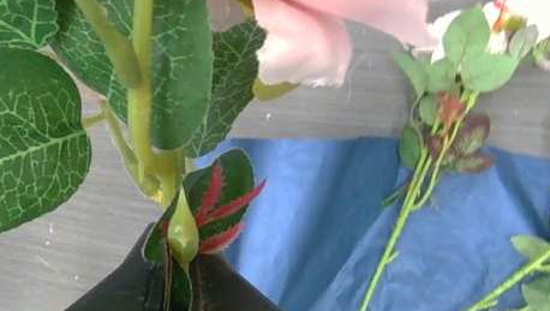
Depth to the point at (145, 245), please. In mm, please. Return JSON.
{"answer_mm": 118}
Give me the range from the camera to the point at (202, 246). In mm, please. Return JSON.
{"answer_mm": 114}
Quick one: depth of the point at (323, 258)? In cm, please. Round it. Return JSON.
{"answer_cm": 47}
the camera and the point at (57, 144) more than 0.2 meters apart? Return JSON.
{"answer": false}
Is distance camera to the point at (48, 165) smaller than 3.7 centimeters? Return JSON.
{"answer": false}
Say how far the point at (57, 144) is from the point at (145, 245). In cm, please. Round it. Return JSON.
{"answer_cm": 4}
